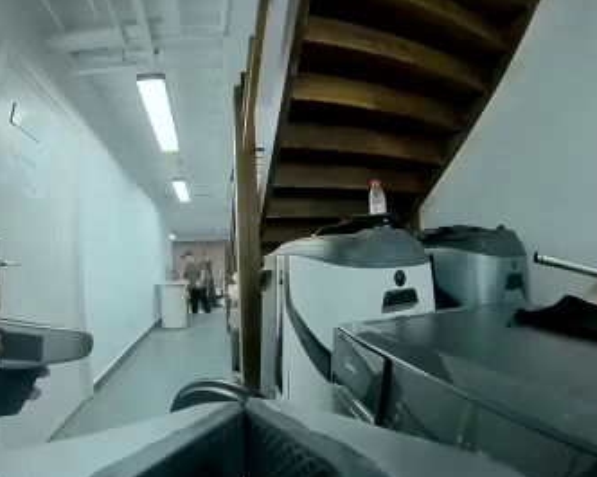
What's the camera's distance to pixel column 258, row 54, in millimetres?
Its depth is about 1421 millimetres.
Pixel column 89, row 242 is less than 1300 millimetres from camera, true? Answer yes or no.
No
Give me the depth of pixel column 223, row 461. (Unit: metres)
Pixel column 223, row 461 sits about 0.08 metres away.
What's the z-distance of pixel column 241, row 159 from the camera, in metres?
About 1.87 metres from the camera.
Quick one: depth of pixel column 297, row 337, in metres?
Depth: 0.90 metres.
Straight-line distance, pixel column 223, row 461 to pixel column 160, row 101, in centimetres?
Looks like 229 centimetres.
